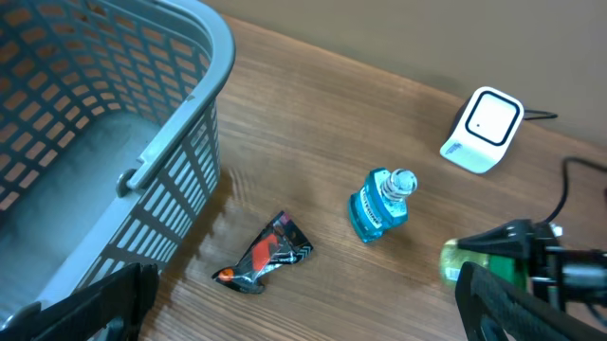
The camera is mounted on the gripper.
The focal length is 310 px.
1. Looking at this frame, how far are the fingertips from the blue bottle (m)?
about 0.307 meters
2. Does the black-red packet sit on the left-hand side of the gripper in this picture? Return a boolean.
true
